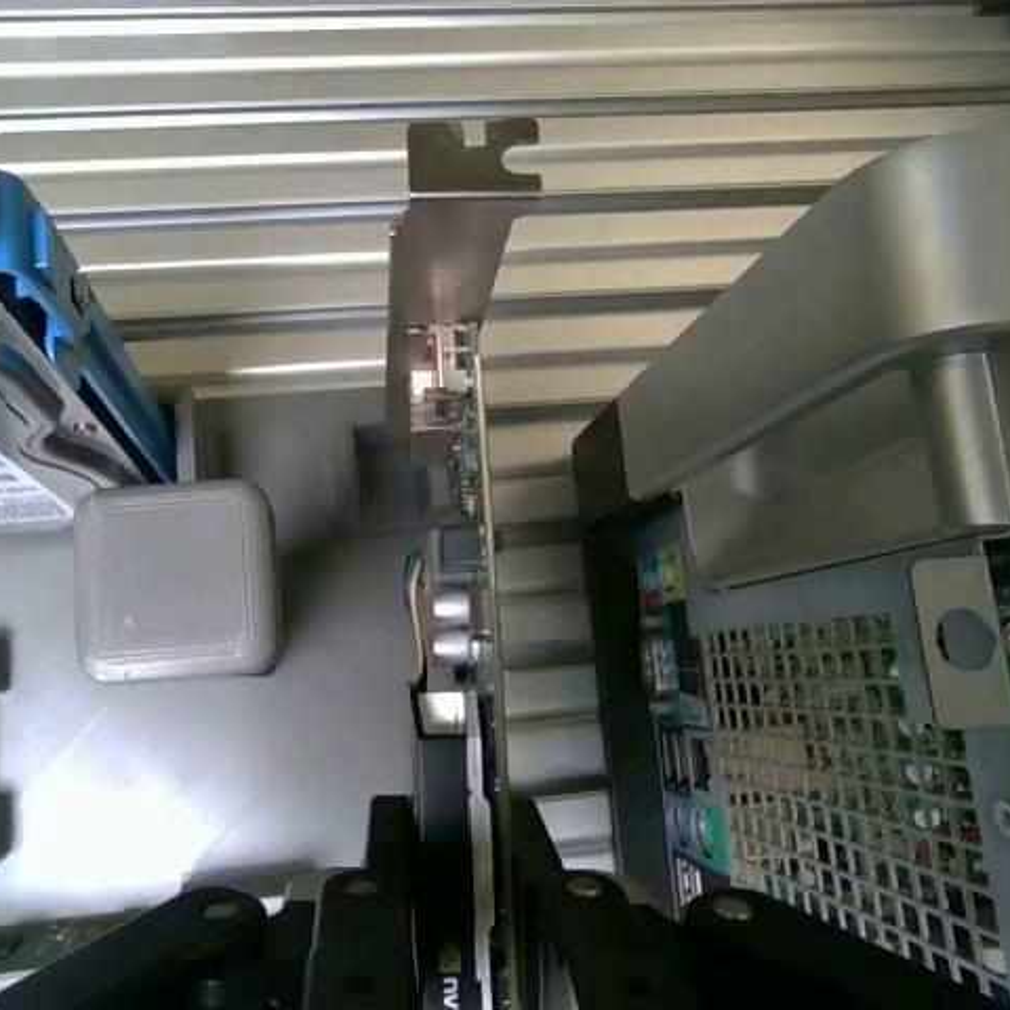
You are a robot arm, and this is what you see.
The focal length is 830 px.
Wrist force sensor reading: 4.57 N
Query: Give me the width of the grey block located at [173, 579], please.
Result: 3.0 cm.
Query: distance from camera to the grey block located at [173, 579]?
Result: 12.2 cm.
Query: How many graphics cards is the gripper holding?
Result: One
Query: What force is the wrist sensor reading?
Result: 4.57 N
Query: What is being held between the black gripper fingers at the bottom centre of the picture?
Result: A computer graphics card
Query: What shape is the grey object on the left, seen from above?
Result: It is a square with rounded corners.
